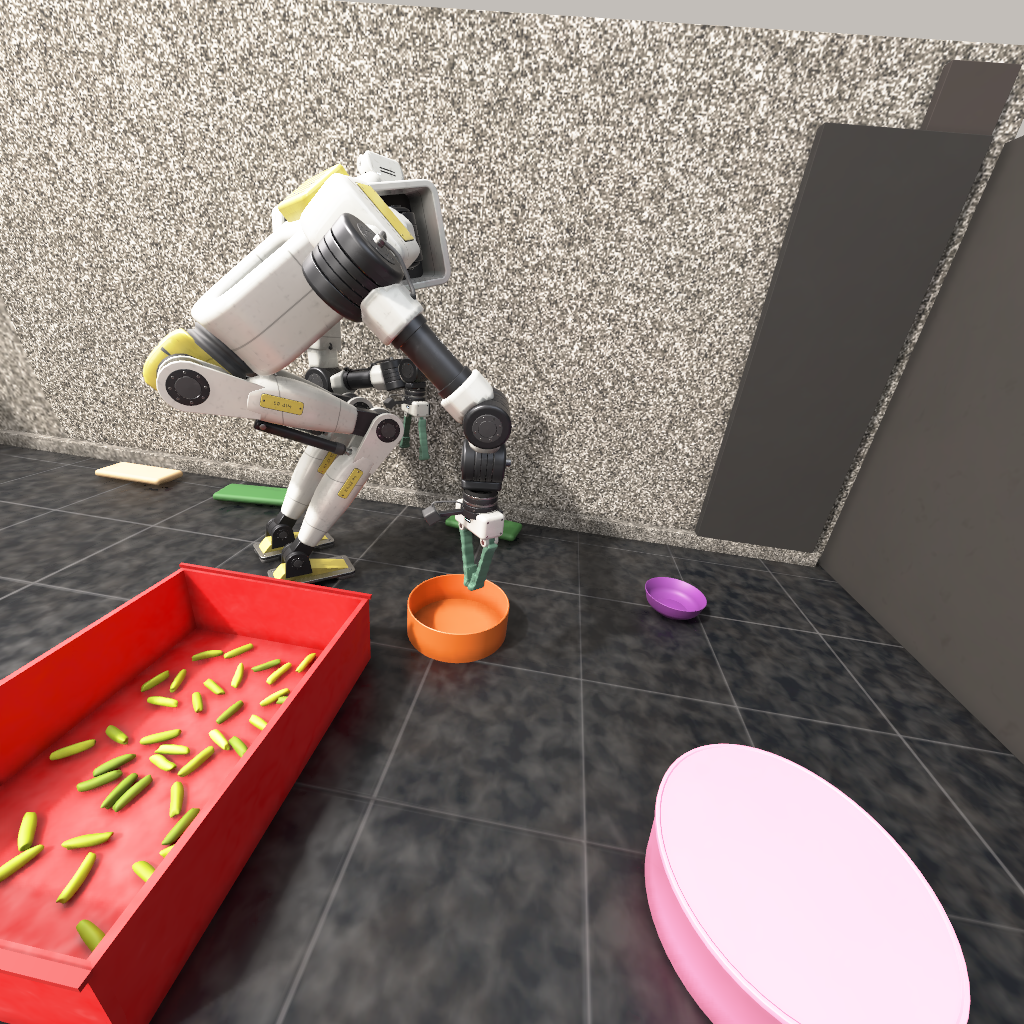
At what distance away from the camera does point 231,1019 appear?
507 millimetres

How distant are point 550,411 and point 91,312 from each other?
1.851 metres

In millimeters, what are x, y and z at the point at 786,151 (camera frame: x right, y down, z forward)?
(800, -1051, 1287)

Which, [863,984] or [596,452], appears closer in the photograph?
[863,984]

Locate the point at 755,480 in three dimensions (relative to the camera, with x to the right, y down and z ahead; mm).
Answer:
(898, -116, 1628)

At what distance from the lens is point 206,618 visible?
1.045m

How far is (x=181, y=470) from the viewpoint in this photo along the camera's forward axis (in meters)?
1.926

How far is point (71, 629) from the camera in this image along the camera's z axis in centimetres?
102.4

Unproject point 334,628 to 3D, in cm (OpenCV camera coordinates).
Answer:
(-40.5, 26.6, 100.6)

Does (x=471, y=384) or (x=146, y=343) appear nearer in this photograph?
(x=471, y=384)

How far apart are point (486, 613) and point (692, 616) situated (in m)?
0.595

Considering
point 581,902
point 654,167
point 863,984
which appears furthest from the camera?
point 654,167

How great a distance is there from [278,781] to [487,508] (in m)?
0.550

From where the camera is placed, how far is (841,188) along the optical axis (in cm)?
127.3

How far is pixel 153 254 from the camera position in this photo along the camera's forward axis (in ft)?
5.334

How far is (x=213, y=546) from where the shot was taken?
4.624ft

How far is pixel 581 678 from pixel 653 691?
0.558ft

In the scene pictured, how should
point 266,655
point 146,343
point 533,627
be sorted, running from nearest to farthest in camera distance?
point 266,655, point 533,627, point 146,343

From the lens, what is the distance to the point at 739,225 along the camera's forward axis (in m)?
1.370

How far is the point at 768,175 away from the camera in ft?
4.310

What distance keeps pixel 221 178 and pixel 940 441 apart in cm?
243.0

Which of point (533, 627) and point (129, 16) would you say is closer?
point (533, 627)

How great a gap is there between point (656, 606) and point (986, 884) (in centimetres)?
75.1
